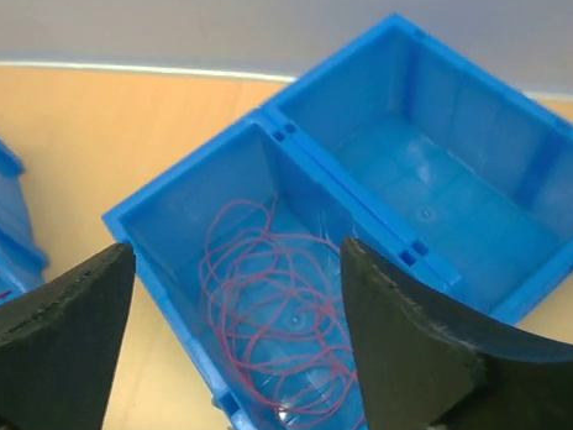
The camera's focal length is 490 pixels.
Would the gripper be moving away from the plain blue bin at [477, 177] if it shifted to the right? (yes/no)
no

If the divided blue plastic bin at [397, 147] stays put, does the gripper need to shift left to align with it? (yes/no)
no

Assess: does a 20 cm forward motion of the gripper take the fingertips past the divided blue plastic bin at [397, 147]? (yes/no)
no

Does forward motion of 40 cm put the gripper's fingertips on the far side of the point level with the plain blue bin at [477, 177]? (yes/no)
yes

